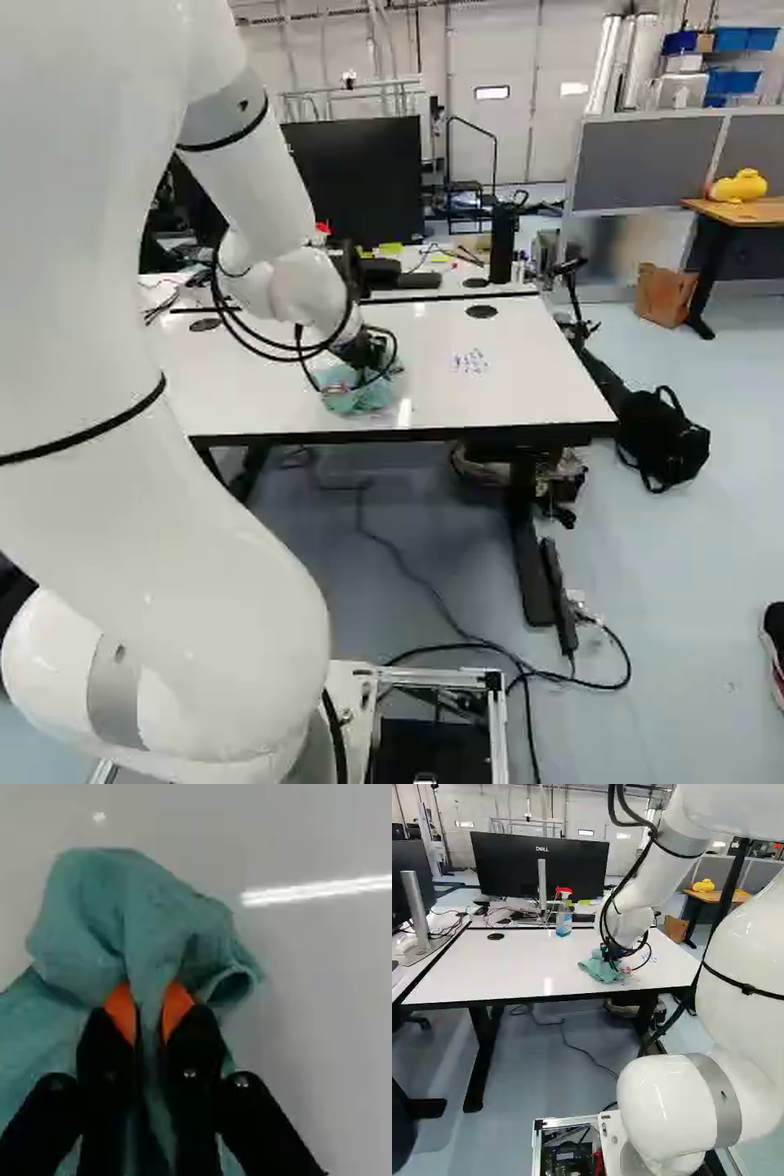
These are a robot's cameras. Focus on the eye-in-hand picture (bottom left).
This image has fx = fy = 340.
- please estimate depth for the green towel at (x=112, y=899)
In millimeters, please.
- 152 mm
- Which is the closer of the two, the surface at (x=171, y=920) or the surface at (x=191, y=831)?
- the surface at (x=171, y=920)
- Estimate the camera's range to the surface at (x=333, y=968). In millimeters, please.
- 231 mm
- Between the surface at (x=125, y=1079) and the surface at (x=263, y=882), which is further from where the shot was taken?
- the surface at (x=263, y=882)
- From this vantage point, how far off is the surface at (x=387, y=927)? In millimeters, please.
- 240 mm
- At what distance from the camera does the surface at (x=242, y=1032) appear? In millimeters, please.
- 217 mm
